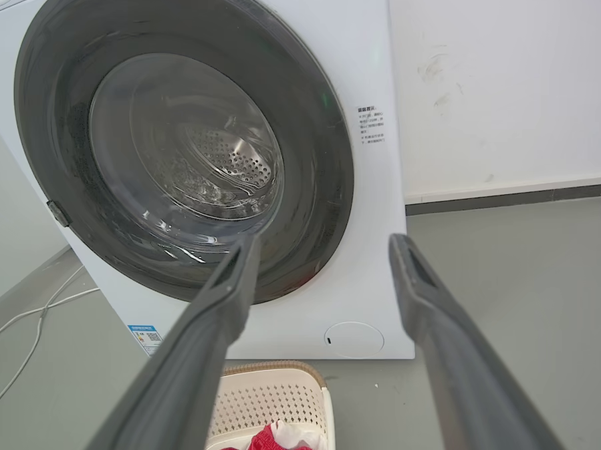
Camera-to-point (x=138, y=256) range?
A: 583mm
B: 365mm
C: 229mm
A
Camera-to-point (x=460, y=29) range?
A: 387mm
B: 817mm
B
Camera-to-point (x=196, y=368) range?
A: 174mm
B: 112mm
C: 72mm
C
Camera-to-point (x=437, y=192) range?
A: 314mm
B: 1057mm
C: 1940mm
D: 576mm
B
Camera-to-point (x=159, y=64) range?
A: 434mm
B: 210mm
A
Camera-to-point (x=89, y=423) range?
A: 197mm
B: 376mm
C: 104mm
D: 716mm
D
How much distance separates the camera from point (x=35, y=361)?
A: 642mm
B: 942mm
B
